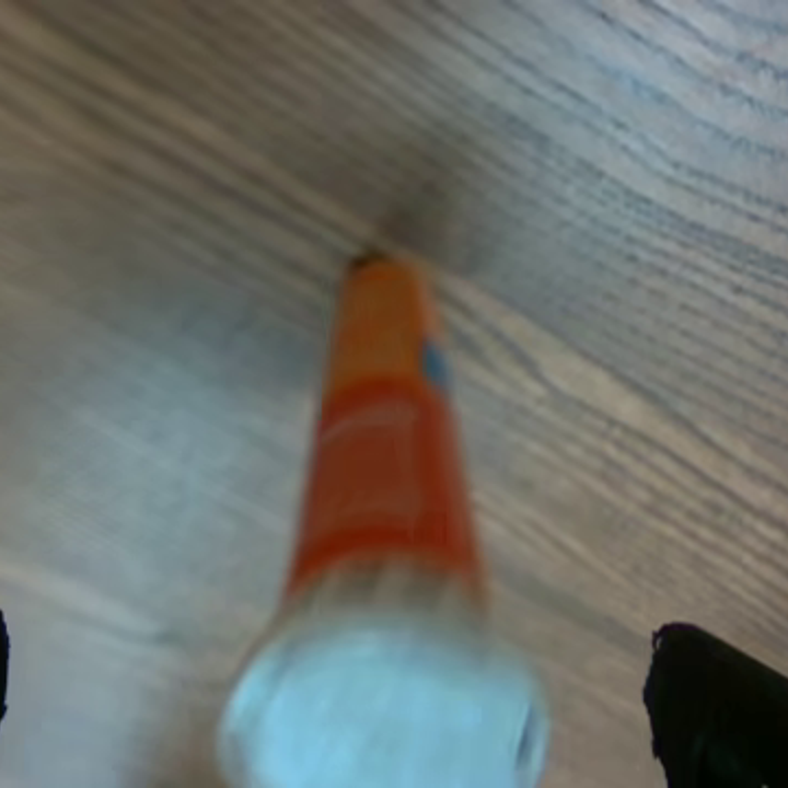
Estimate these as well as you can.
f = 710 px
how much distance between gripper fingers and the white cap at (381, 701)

around 2.4 centimetres

